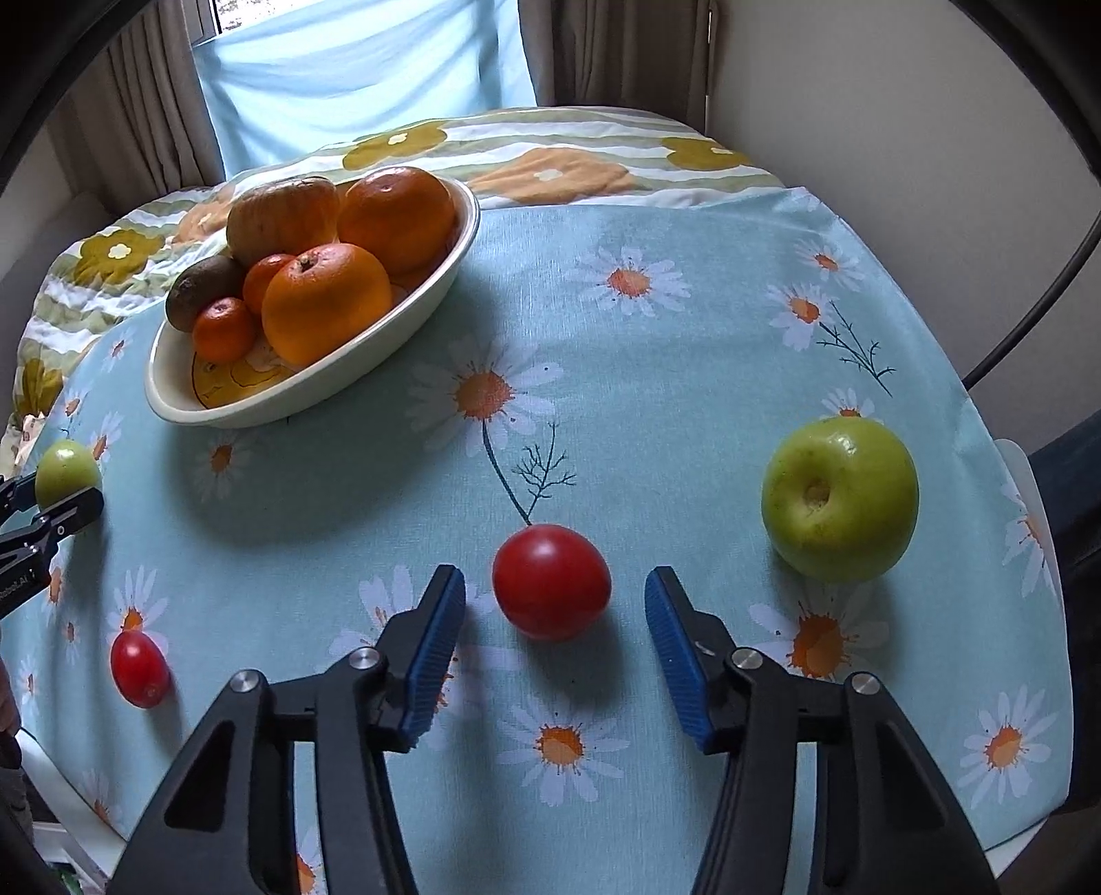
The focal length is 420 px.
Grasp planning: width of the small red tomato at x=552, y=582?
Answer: Approximately 32 mm.
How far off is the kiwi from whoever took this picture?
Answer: Approximately 150 mm.
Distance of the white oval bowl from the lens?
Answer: Approximately 121 mm.
